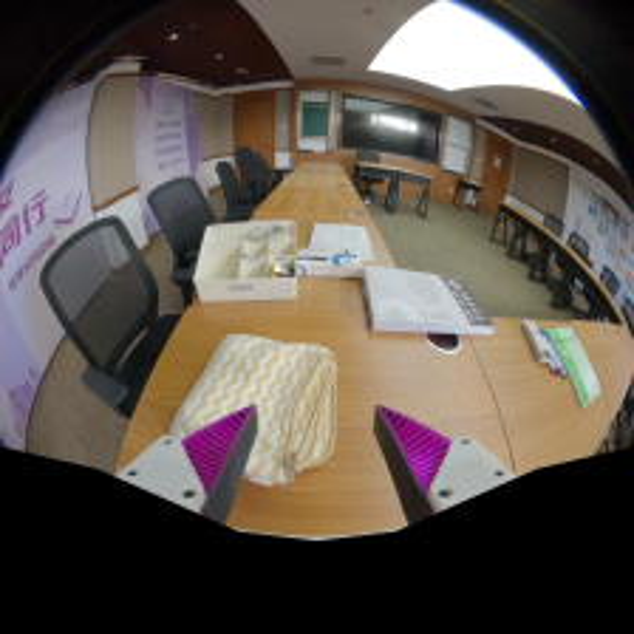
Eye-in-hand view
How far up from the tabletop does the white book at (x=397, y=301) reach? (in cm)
About 2.6 cm

